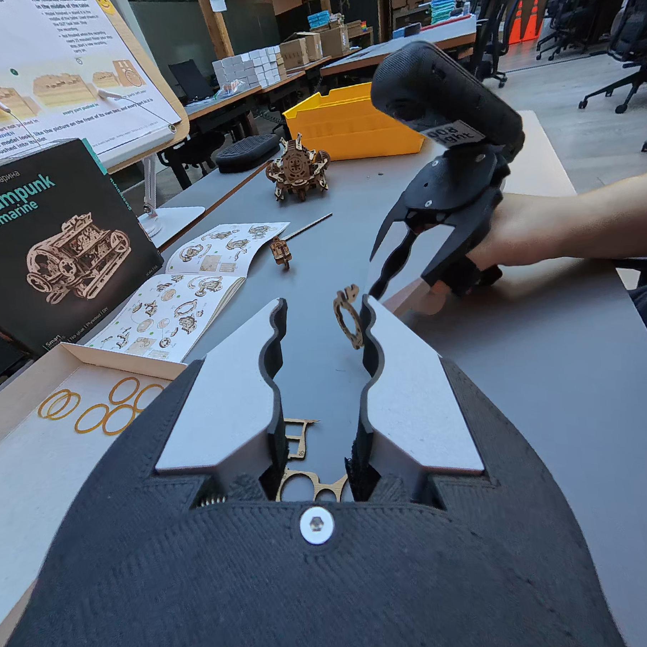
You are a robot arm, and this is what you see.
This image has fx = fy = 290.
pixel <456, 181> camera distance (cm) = 20.7
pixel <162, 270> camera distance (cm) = 43.3
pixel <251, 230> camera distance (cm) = 45.9
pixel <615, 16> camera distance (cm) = 395.2
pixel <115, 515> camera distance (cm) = 5.5
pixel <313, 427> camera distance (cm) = 21.0
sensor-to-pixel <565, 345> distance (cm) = 21.6
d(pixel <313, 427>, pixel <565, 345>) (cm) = 20.0
